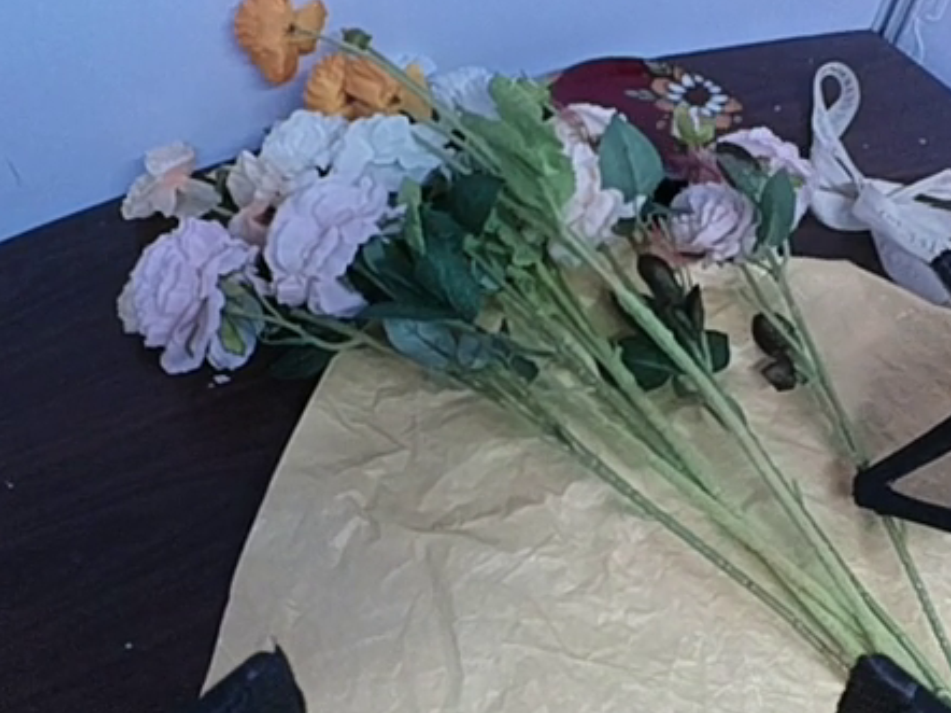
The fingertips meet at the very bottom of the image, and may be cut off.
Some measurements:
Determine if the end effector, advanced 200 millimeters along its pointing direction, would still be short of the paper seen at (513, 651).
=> No.
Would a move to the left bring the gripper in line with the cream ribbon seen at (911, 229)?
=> No.
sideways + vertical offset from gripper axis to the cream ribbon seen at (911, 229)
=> 22.9 centimeters right, 3.7 centimeters down.
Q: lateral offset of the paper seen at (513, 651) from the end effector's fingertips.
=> 2.3 centimeters left.
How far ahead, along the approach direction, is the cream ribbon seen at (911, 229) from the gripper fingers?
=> 37.4 centimeters.
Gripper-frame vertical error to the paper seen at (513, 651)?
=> 14.9 centimeters down.
